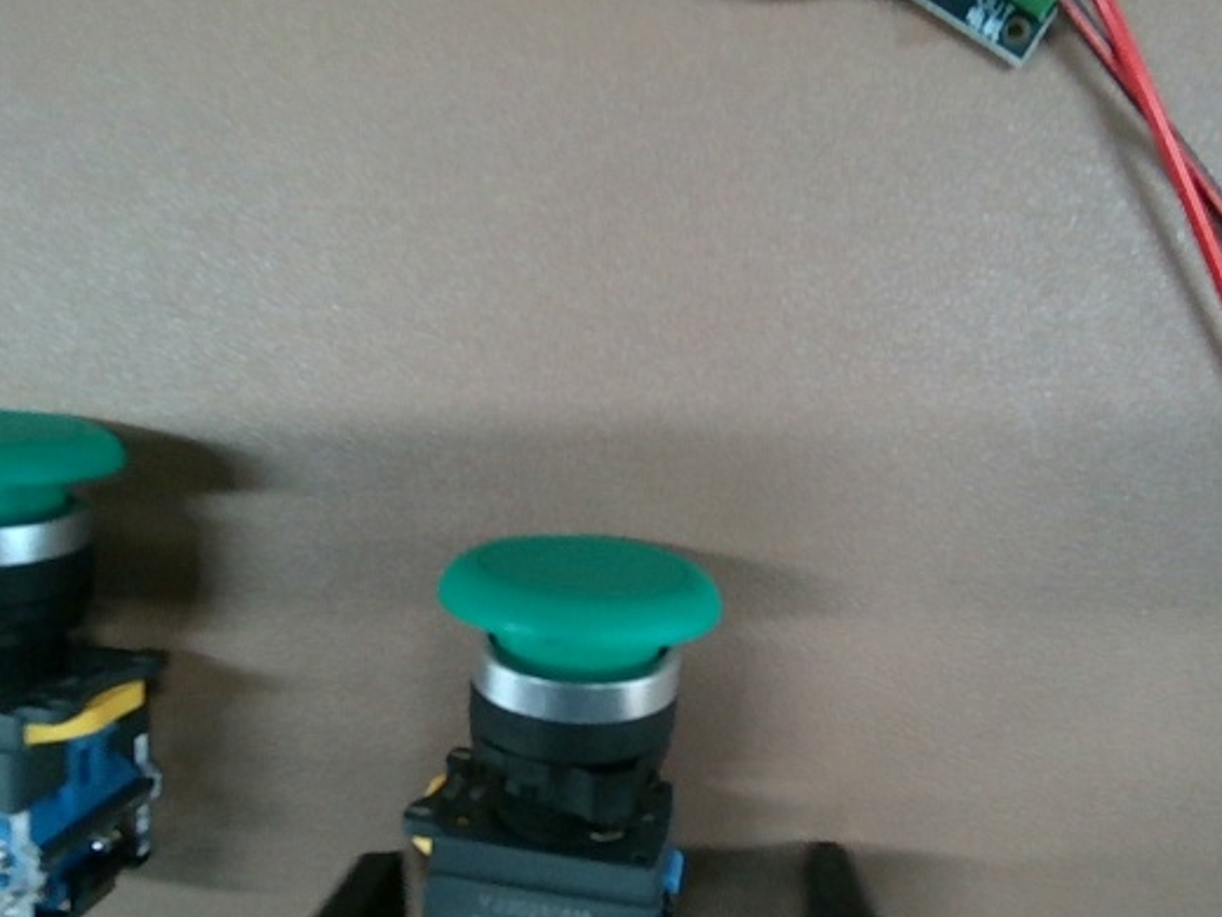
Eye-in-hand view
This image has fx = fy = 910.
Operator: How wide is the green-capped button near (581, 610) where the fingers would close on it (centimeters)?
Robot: 3.6 centimeters or so.
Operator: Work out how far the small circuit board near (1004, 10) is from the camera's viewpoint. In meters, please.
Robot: Estimated at 0.125 meters.
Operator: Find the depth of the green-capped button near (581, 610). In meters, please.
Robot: Approximately 0.117 meters.
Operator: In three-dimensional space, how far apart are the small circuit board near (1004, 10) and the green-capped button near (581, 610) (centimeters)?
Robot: Roughly 10.1 centimeters.
